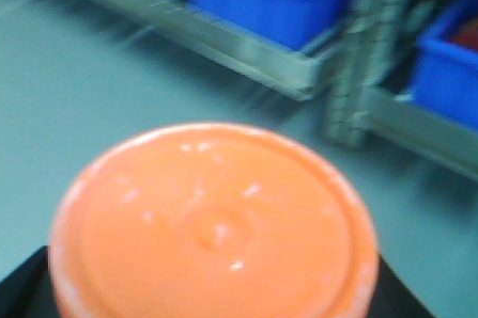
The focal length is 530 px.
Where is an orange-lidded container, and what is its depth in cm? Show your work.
Position in the image: (213, 237)
Endpoints: (49, 265), (378, 265)
Span in the image = 378 - 49 = 329 px
Actual span ≈ 5.4 cm
Distance = focal length * actual span / span in the image = 530 * 5.4 / 329 = 8.7 cm
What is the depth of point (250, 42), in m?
1.426
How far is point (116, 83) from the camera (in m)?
1.672
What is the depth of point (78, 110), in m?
1.596
